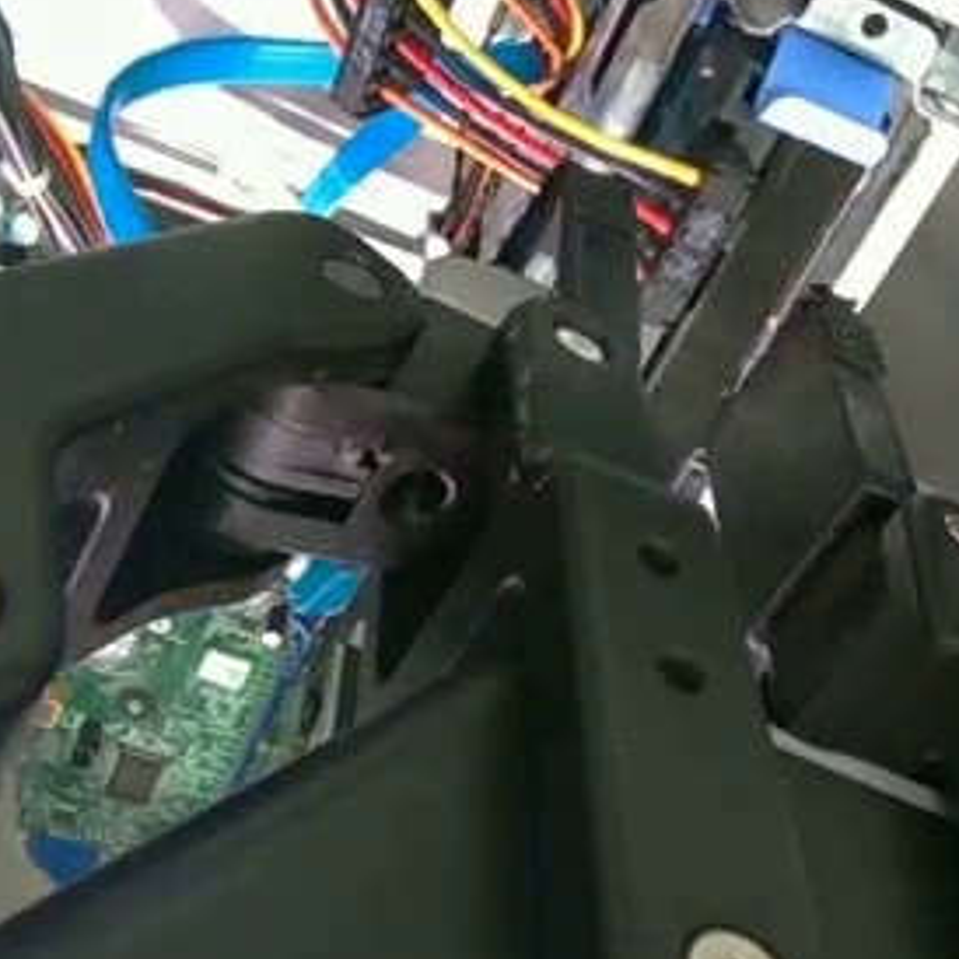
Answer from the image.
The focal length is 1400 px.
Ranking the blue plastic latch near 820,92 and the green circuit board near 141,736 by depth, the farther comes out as the green circuit board.
